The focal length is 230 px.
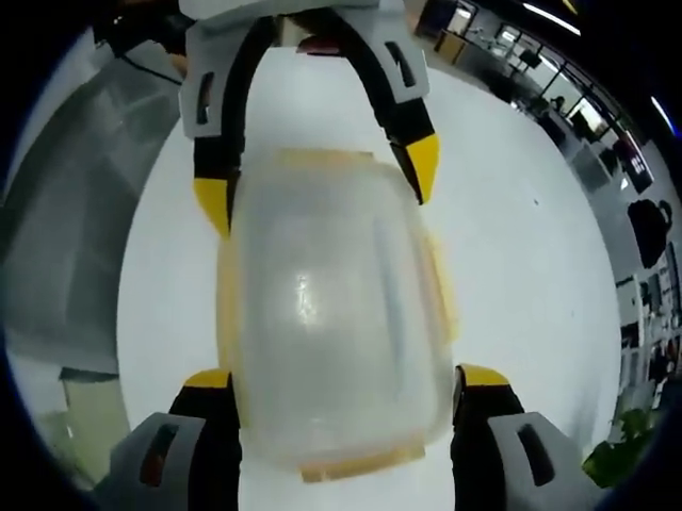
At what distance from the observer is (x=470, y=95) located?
416mm

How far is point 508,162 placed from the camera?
0.31 metres

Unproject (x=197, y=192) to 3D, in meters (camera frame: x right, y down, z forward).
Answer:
(-0.082, -0.039, 0.103)

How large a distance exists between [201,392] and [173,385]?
0.11 metres

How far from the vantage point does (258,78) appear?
277 millimetres

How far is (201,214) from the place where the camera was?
0.582 ft

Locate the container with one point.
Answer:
(330,319)

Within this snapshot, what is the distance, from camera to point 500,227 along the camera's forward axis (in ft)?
0.78

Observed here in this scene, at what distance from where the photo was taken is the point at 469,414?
6.0 centimetres

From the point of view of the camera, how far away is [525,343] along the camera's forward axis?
188 mm

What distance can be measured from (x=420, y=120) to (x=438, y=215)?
0.454 ft

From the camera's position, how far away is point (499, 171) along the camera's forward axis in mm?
285

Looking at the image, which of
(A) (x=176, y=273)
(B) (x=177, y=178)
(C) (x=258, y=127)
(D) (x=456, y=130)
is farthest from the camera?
(D) (x=456, y=130)

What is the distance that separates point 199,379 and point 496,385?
0.421 ft

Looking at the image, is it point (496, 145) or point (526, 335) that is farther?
point (496, 145)

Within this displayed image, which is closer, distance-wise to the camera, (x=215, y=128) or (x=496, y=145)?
(x=215, y=128)

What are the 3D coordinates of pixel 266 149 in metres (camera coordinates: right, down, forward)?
(-0.085, -0.123, 0.214)

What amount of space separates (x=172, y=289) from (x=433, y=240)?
0.803ft
